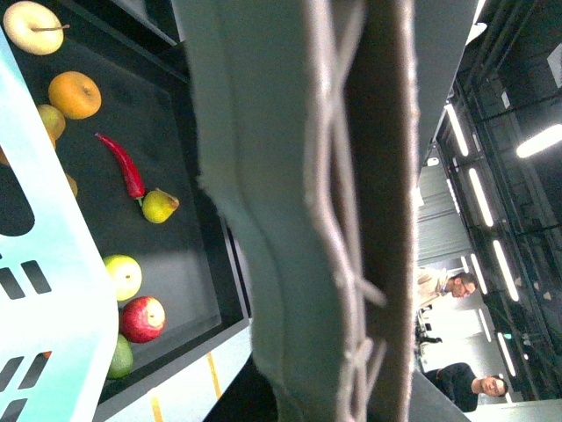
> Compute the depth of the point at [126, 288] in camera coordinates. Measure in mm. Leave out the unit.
583
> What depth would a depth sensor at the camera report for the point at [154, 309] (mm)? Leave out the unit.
611
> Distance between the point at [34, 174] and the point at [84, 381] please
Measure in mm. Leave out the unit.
117
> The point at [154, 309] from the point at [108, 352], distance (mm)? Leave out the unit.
424
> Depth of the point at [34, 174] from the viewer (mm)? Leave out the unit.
194
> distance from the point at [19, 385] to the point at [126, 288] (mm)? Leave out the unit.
387
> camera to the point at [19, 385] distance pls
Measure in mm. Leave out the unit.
209
